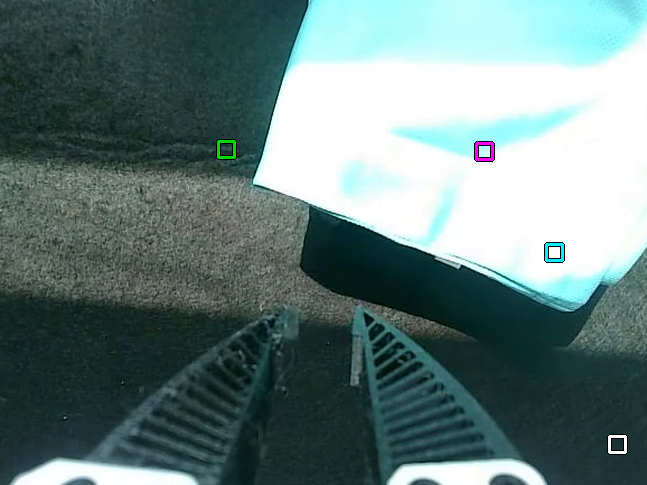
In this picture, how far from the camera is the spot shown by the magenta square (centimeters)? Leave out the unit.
20.8
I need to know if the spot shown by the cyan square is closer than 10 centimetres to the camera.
No
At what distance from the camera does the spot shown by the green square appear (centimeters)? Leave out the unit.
27.6
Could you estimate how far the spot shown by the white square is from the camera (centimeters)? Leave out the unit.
30.3
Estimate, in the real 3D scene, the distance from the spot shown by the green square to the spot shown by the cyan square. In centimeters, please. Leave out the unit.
17.0
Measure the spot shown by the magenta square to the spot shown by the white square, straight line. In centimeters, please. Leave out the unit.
21.1
